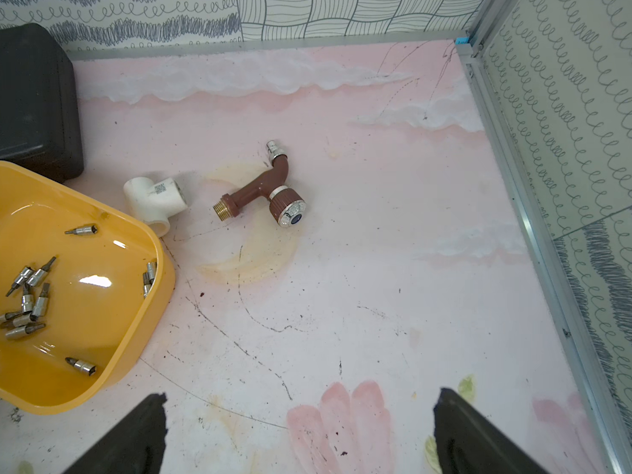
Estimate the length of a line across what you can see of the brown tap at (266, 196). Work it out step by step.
Physical span ≈ 7.2 cm
Edges: (250, 182), (296, 222)
Span in the image = √((296 - 250)² + (222 - 182)²) = 61 px
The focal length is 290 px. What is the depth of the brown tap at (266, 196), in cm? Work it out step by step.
Depth = focal length · physical span / span in the image = 290 · 7.2 / 61 = 34.2 cm
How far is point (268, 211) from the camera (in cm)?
35.2
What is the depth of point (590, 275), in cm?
35.5
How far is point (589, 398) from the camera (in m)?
0.31
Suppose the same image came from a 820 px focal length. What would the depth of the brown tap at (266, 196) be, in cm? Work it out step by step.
Depth = focal length · physical span / span in the image = 820 · 7.2 / 61 = 96.8 cm
